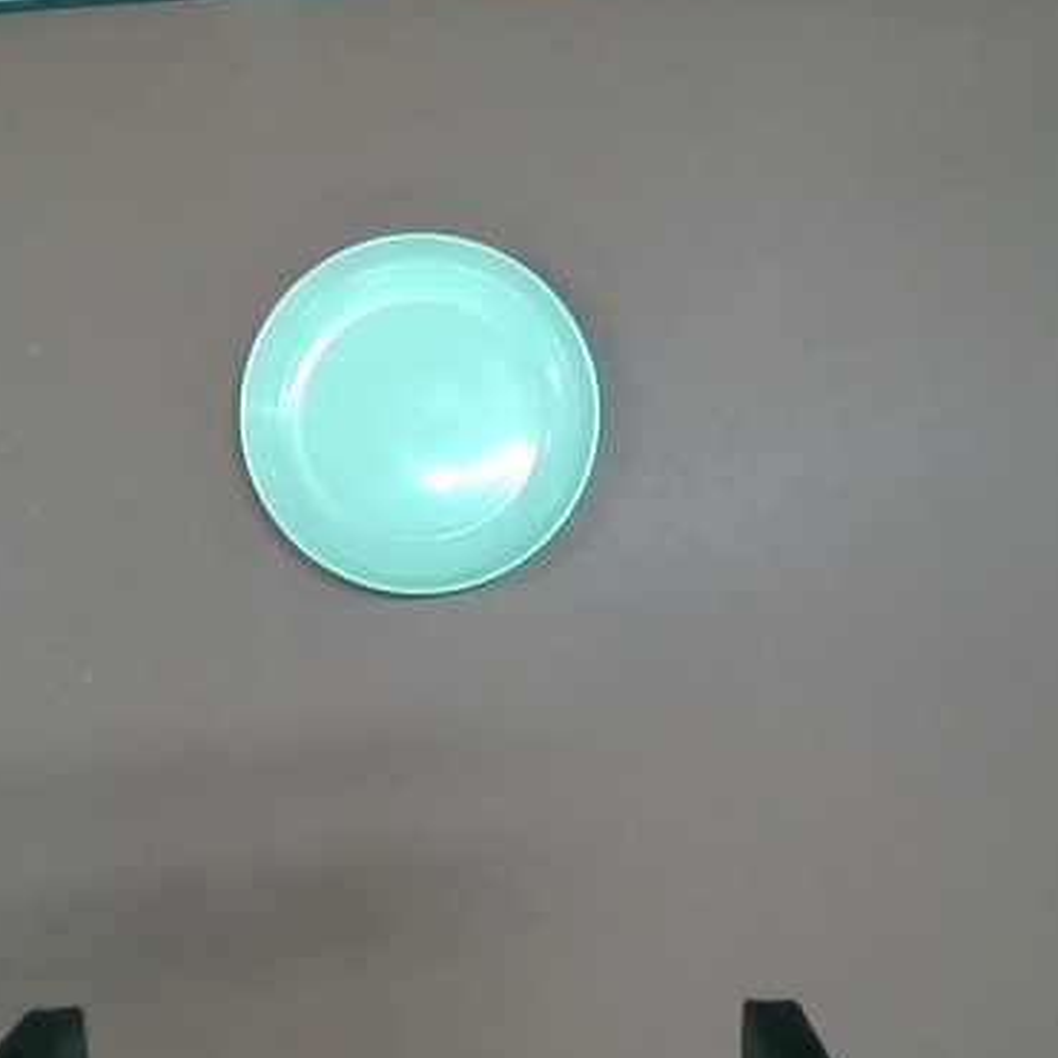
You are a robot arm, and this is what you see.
Q: width check, the green plate vs 0.08 m: is it wider
Answer yes or no.
A: Yes
Q: What's the distance from my viewpoint to the green plate? (Unit: meters) Leave out the unit.
A: 0.63
